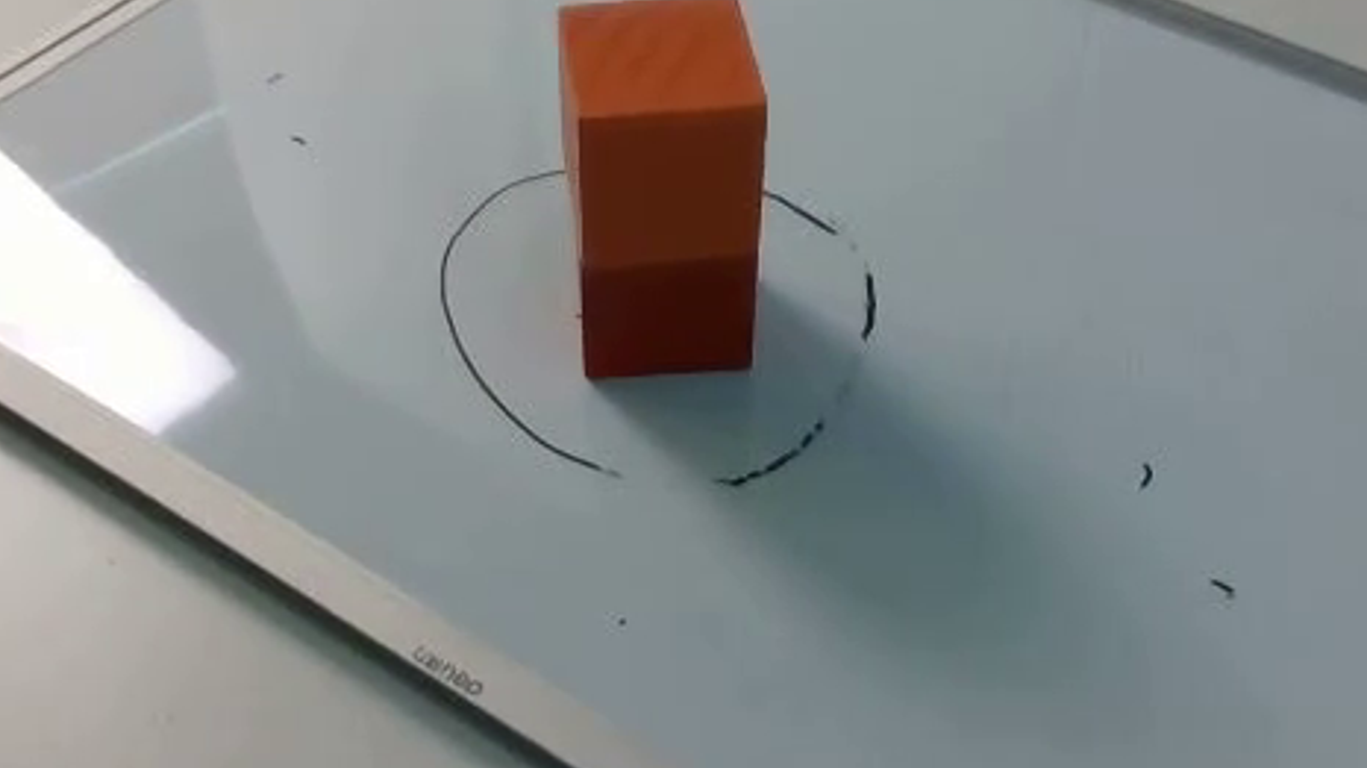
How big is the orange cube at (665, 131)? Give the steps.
Physical size ≈ 10.5 cm
Endpoints: (658, 0), (679, 368)
Size in the image = √((679 - 658)² + (368 - 0)²) = 369 px
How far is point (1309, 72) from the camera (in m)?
0.641
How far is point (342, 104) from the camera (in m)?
0.623
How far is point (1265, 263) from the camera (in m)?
0.569
